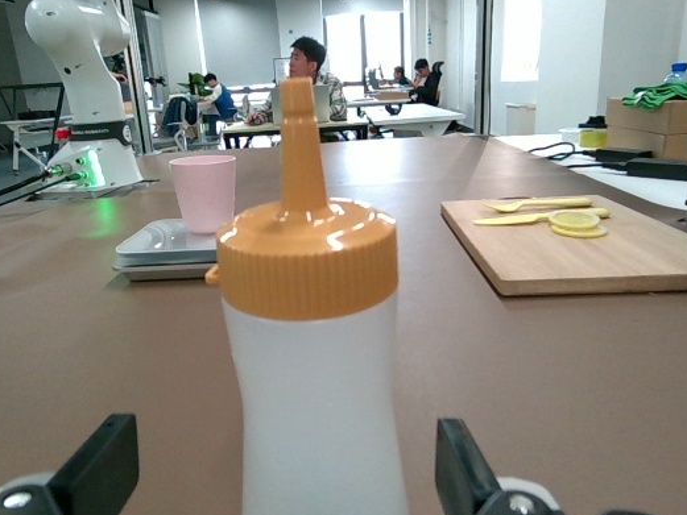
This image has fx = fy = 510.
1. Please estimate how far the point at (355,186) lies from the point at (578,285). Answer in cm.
59.4 cm
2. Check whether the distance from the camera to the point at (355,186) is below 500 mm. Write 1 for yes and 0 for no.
0
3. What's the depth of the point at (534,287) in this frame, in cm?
47.4 cm
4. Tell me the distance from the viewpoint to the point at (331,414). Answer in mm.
142 mm
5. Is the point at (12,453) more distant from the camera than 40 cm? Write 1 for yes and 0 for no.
0
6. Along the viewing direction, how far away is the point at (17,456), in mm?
292 mm
